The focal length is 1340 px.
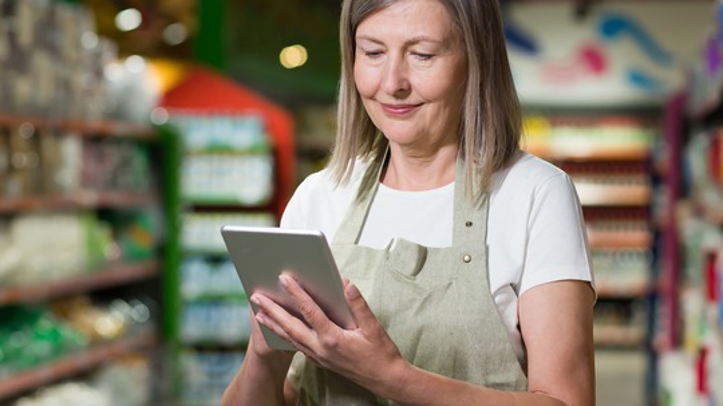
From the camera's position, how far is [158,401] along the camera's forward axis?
7027 mm

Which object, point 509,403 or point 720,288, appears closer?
point 509,403

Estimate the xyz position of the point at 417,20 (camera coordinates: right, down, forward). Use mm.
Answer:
(86, -283, 2074)

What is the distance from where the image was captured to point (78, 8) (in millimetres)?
6431

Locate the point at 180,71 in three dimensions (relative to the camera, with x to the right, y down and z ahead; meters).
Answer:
(-1.40, -1.02, 10.36)

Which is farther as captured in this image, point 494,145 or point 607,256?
point 607,256

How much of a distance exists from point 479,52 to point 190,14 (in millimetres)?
9653

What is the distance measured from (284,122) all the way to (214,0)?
4.87 ft

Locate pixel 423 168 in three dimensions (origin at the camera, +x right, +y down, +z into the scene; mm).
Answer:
(103, -58, 2216)

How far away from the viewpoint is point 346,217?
7.29 feet

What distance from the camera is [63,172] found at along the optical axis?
5.92m

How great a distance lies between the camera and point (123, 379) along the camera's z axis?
655cm

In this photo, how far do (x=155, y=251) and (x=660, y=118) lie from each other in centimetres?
784

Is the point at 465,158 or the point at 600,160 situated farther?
the point at 600,160

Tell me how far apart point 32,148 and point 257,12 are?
7288 millimetres

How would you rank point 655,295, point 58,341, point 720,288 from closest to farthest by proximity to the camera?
point 720,288 < point 58,341 < point 655,295

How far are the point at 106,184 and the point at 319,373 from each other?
463cm

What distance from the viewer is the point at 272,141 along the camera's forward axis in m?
9.67

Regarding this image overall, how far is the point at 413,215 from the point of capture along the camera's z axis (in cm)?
220

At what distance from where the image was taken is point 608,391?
11.2 metres

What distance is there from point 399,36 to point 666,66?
1149 centimetres

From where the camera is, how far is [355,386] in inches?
85.0

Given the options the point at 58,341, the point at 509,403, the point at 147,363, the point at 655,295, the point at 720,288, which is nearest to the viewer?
the point at 509,403
